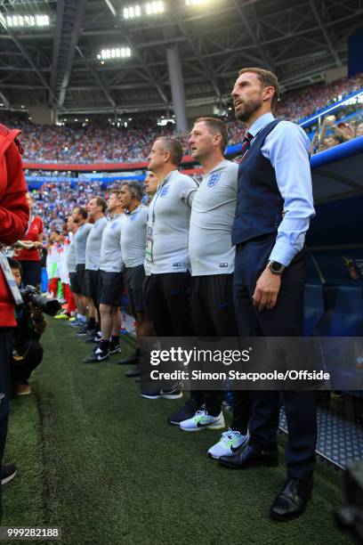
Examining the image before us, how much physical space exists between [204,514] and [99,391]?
1829mm

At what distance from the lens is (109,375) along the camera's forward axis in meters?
3.72

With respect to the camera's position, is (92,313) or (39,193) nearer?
(92,313)

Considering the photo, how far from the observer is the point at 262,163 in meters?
1.74

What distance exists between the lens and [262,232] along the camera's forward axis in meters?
1.69

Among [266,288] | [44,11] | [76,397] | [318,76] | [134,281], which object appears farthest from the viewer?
[318,76]

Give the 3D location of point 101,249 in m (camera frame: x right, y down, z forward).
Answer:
(-0.93, -0.26, 4.50)

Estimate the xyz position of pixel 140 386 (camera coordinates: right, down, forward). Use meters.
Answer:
(-0.36, 0.98, 3.34)

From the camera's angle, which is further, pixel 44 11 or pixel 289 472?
pixel 44 11

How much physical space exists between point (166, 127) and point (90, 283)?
3387 cm

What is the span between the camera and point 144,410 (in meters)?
2.82

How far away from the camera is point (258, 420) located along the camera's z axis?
6.34ft

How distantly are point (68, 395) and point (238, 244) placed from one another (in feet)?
6.84

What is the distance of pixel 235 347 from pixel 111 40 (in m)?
28.9

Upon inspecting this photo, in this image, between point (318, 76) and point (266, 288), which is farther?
point (318, 76)

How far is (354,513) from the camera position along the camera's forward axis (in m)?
0.44

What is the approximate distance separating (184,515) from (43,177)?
35.9m

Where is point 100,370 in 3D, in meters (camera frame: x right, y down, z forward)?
(-0.82, 0.99, 3.88)

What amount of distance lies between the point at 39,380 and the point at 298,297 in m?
2.81

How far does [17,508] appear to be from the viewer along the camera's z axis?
1633 millimetres

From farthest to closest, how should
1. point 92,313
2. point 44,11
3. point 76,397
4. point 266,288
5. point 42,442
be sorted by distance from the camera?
1. point 44,11
2. point 92,313
3. point 76,397
4. point 42,442
5. point 266,288

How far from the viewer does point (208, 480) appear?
73.3 inches

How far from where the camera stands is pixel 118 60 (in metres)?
27.1
